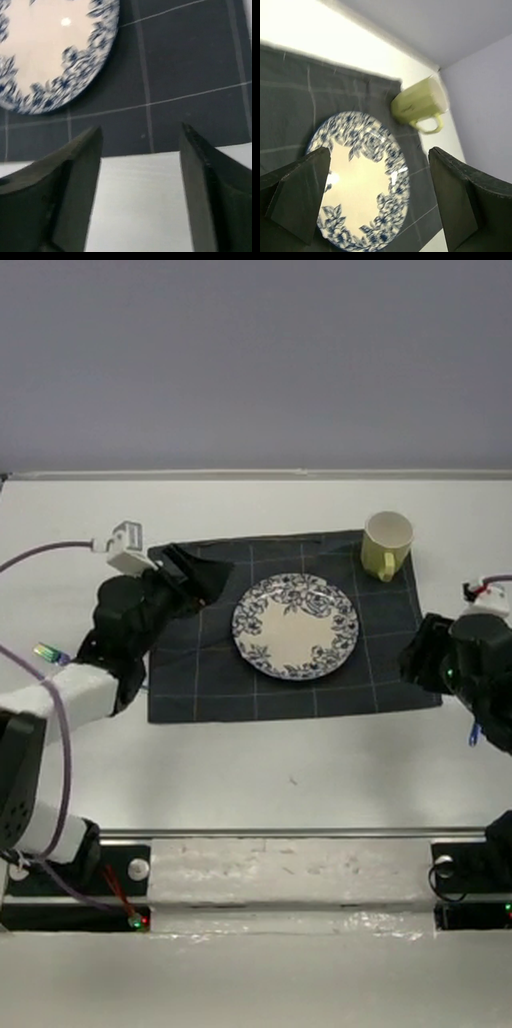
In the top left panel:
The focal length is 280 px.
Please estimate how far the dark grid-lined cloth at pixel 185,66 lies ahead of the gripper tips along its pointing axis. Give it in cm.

approx. 11.6 cm

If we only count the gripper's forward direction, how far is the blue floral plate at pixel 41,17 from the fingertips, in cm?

approx. 20.5 cm

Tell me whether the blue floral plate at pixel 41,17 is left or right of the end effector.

left

